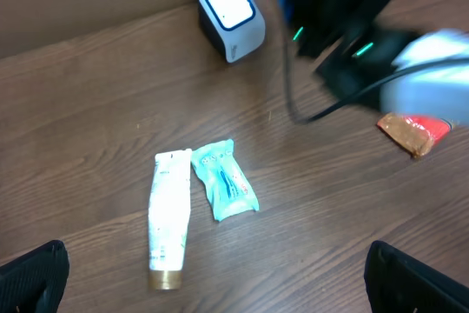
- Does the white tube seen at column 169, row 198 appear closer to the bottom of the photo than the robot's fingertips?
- No.
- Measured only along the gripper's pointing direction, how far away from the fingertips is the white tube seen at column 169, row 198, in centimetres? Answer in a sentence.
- Moving straight along its axis, the tool tip reaches the level of the white tube seen at column 169, row 198 after 30.2 cm.
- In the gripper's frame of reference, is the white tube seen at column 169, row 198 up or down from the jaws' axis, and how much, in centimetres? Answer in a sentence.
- In the end effector's frame, the vertical correction needed to align with the white tube seen at column 169, row 198 is 18.3 cm down.
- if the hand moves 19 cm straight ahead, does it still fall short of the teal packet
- Yes
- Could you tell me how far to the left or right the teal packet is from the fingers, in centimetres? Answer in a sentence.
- Laterally, the teal packet lies away from the gripper tips by 3.1 cm right.
